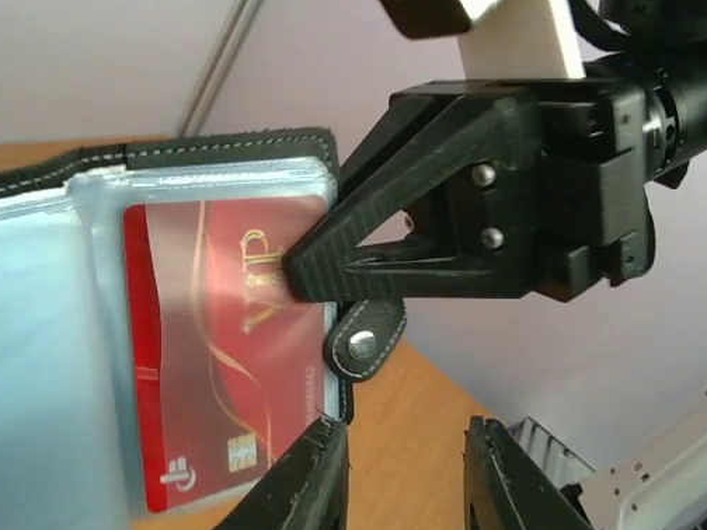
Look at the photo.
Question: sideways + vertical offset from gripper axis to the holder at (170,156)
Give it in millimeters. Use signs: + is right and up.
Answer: [-61, +33]

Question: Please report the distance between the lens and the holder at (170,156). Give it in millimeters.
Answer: 140

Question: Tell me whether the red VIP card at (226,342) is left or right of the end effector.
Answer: left

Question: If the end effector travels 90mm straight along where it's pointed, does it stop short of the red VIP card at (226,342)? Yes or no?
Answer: no

